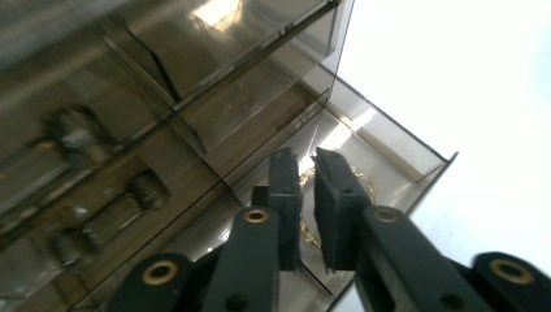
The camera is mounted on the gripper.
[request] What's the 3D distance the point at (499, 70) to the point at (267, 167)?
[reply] 16.3 cm
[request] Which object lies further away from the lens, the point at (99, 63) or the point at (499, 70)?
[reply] The point at (499, 70)
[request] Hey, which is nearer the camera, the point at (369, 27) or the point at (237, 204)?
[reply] The point at (237, 204)
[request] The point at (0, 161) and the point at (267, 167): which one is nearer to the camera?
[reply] The point at (0, 161)
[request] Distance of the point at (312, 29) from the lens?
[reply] 10.9 cm
